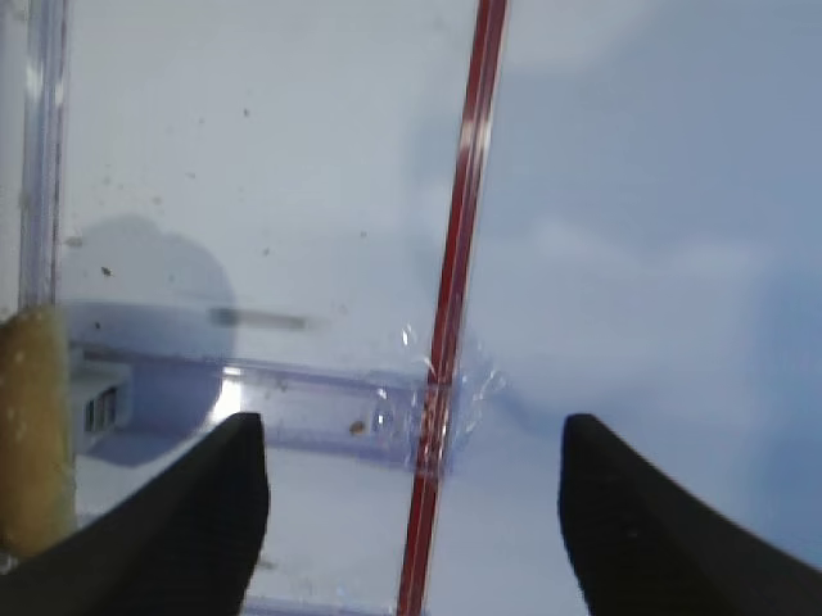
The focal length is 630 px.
The camera's distance to the bun comes out to eighteen centimetres.
I need to move sideways to line up with the bun, and the move is eleven centimetres left.
